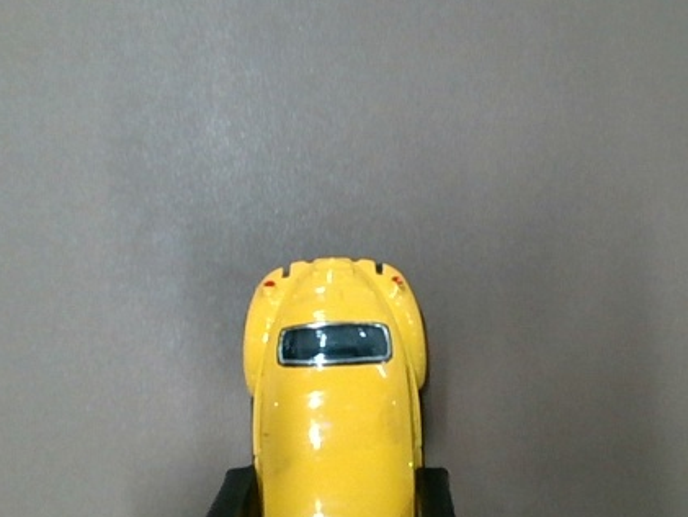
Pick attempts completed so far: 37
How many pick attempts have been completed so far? A total of 37 pick attempts have been completed so far.
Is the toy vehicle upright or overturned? The toy vehicle is upright.
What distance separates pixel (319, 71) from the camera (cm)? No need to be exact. 18 cm.
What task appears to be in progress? Gripping a toy car
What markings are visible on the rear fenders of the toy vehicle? Small red spots
